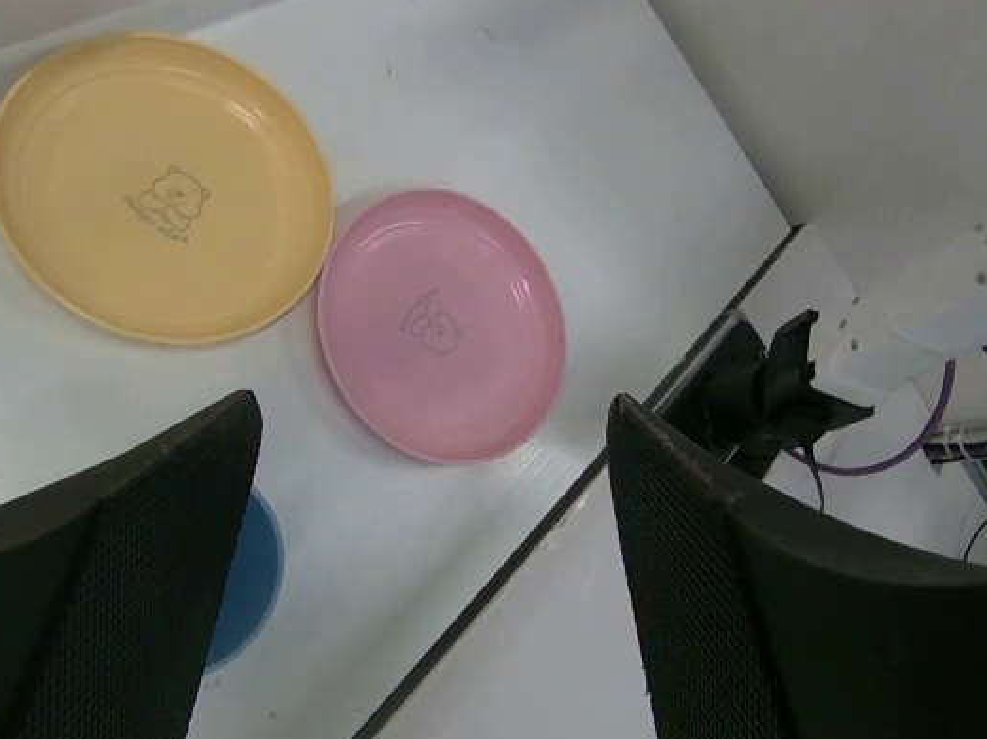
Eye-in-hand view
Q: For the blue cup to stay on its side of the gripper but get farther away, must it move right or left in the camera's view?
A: left
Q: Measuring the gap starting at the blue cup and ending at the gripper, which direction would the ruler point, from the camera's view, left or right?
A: right
